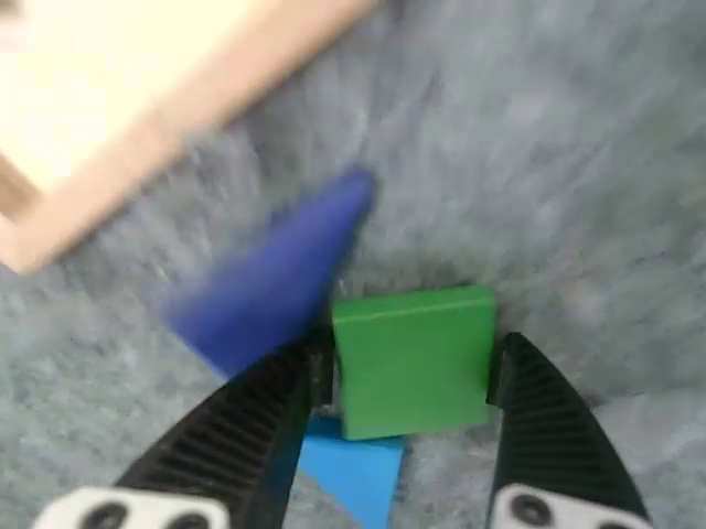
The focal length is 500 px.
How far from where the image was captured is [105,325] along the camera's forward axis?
0.122m

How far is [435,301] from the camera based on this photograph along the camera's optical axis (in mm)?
109

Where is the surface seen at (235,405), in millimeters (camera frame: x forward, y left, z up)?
(97, 22, -28)

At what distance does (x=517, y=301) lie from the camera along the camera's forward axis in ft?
0.389

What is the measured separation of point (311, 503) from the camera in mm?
146

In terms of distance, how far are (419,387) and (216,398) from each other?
0.150ft

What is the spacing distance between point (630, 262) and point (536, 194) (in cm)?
2.8

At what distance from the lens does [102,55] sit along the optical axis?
0.314 ft

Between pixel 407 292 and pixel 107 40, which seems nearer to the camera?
pixel 107 40

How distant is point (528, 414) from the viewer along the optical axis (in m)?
0.094

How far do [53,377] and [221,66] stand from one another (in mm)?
92

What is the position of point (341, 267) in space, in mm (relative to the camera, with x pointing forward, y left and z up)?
(115, 1, -2)

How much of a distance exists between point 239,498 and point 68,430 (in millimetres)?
83

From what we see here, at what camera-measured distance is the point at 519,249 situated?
0.372 feet

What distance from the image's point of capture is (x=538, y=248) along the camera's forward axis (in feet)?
0.372

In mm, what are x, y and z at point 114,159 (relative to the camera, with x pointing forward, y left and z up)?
(97, 45, 19)

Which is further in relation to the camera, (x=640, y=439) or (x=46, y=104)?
(x=640, y=439)

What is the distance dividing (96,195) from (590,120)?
0.327ft

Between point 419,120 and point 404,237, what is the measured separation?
0.084ft

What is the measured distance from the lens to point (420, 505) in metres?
0.146

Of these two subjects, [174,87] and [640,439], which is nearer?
[174,87]
